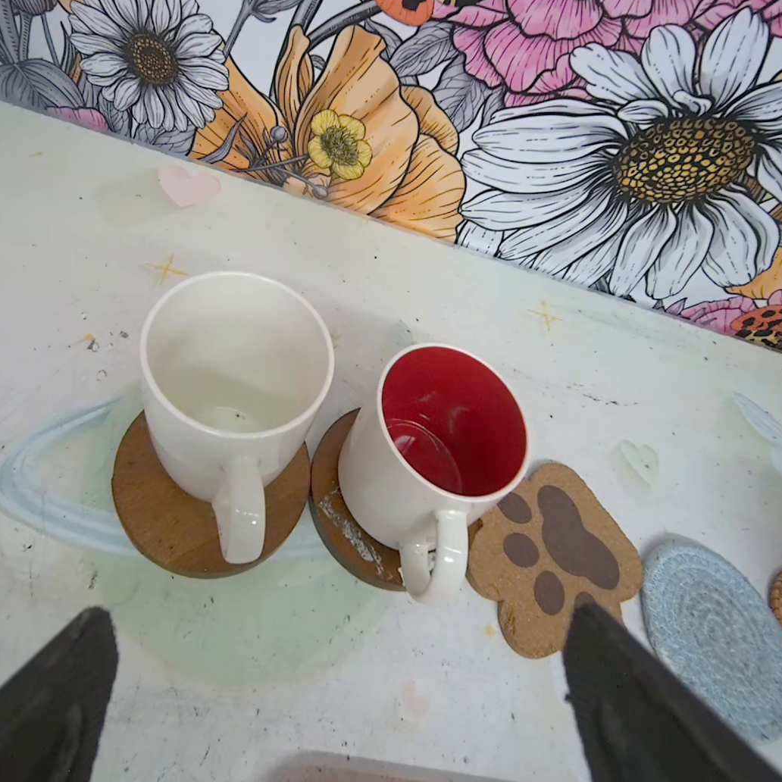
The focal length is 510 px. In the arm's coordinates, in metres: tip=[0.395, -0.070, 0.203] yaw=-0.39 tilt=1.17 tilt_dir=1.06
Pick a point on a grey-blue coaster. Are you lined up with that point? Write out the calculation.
Grey-blue coaster: pixel (713, 630)
Going straight down, the gripper lands at: (228, 737)
Gap right in the picture ≈ 0.300 m
Gap up in the picture ≈ 0.053 m
Picture right, in the arm's axes = (cos(yaw), sin(yaw)) = (cos(-0.39), sin(-0.39)) = (0.925, -0.380)
Picture up, in the arm's axes = (-sin(yaw), cos(yaw)) = (0.380, 0.925)
Move = gap right * picture right + gap up * picture up = 0.300 * (0.925, -0.380) + 0.053 * (0.380, 0.925) = (0.298, -0.065) m
New position = tip + move = (0.395, -0.070) + (0.298, -0.065) = (0.693, -0.135) m
Length of the move = sqrt(0.298^2 + (-0.065)^2) = 0.305 m
Lined up (within 0.02 m)? 0.305 >= 0.02, so no
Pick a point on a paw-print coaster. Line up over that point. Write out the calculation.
Paw-print coaster: pixel (552, 555)
Going straight down, the gripper lands at: (228, 737)
Gap right in the picture ≈ 0.191 m
Gap up in the picture ≈ 0.089 m
Picture right, in the arm's axes = (cos(yaw), sin(yaw)) = (cos(-0.39), sin(-0.39)) = (0.925, -0.380)
Picture up, in the arm's axes = (-sin(yaw), cos(yaw)) = (0.380, 0.925)
Move = gap right * picture right + gap up * picture up = 0.191 * (0.925, -0.380) + 0.089 * (0.380, 0.925) = (0.210, 0.010) m
New position = tip + move = (0.395, -0.070) + (0.210, 0.010) = (0.605, -0.060) m
Length of the move = sqrt(0.210^2 + 0.010^2) = 0.210 m
Already lined up (within 0.02 m)? 0.210 >= 0.02, so no
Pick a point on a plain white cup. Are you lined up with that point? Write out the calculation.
Plain white cup: pixel (233, 336)
Going straight down, the gripper lands at: (228, 737)
Gap right in the picture ≈ -0.026 m
Gap up in the picture ≈ 0.152 m
Picture right, in the arm's axes = (cos(yaw), sin(yaw)) = (cos(-0.39), sin(-0.39)) = (0.925, -0.380)
Picture up, in the arm's axes = (-sin(yaw), cos(yaw)) = (0.380, 0.925)
Move = gap right * picture right + gap up * picture up = -0.026 * (0.925, -0.380) + 0.152 * (0.380, 0.925) = (0.034, 0.150) m
New position = tip + move = (0.395, -0.070) + (0.034, 0.150) = (0.429, 0.080) m
Length of the move = sqrt(0.034^2 + 0.150^2) = 0.154 m
Lined up (within 0.02 m)? 0.154 >= 0.02, so no
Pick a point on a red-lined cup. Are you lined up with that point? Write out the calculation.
Red-lined cup: pixel (435, 453)
Going straight down, the gripper lands at: (228, 737)
Gap right in the picture ≈ 0.112 m
Gap up in the picture ≈ 0.140 m
Picture right, in the arm's axes = (cos(yaw), sin(yaw)) = (cos(-0.39), sin(-0.39)) = (0.925, -0.380)
Picture up, in the arm's axes = (-sin(yaw), cos(yaw)) = (0.380, 0.925)
Move = gap right * picture right + gap up * picture up = 0.112 * (0.925, -0.380) + 0.140 * (0.380, 0.925) = (0.157, 0.087) m
New position = tip + move = (0.395, -0.070) + (0.157, 0.087) = (0.552, 0.017) m
Length of the move = sqrt(0.157^2 + 0.087^2) = 0.179 m
Lined up (within 0.02 m)? 0.179 >= 0.02, so no
